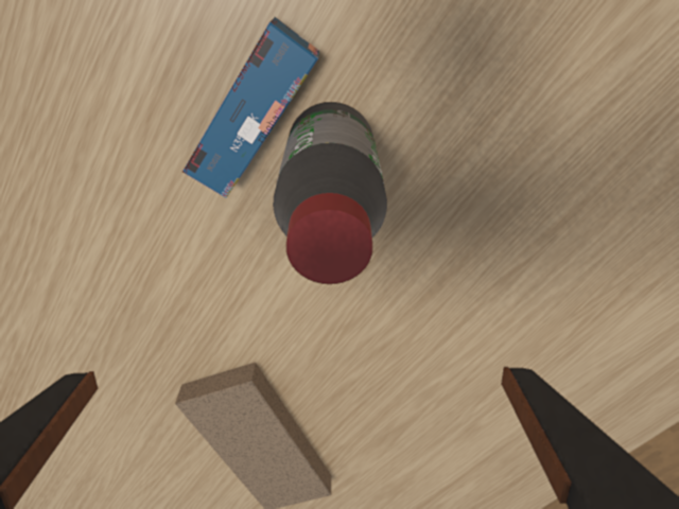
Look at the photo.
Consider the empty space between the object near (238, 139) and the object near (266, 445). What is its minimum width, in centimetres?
13.6

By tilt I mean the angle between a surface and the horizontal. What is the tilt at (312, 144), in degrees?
90

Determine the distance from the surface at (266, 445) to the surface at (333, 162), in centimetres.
25.7

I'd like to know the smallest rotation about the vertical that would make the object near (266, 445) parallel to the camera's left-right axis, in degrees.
69

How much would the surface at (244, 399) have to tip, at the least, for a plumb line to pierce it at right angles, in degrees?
0

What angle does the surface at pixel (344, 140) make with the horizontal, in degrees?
90

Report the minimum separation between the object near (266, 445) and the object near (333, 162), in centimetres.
14.3

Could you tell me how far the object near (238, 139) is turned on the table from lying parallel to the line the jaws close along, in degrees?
54

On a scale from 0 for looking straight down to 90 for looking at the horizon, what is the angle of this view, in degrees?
32

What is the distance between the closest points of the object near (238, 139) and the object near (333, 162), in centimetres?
0.9

